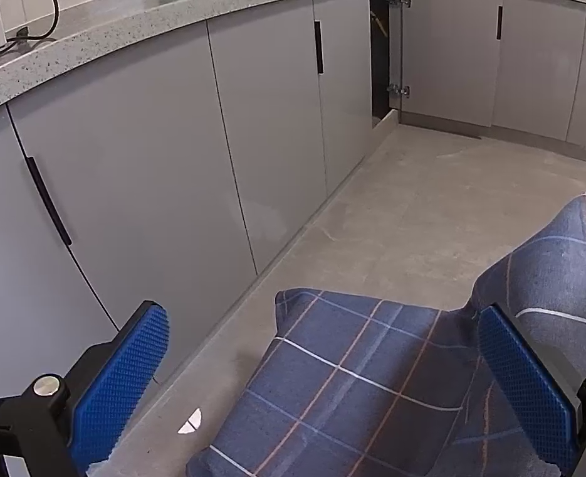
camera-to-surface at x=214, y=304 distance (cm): 90.1
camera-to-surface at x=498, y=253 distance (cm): 110.1
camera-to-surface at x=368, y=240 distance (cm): 120.8
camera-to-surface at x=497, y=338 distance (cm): 9.3
